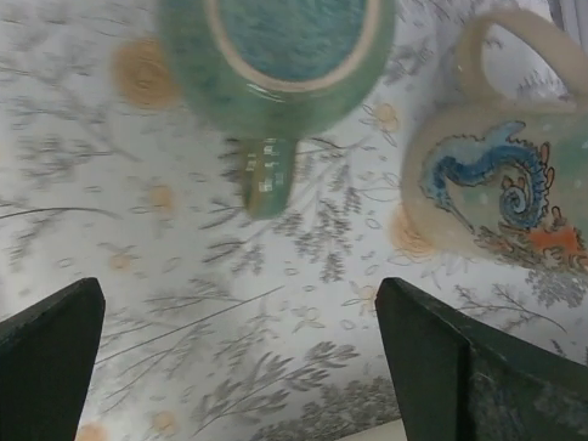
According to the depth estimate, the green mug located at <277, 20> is 20.7 cm from the camera.
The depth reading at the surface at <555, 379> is 8.0 cm.
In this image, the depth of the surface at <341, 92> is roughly 21.9 cm.
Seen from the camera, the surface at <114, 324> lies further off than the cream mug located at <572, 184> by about 7.8 cm.
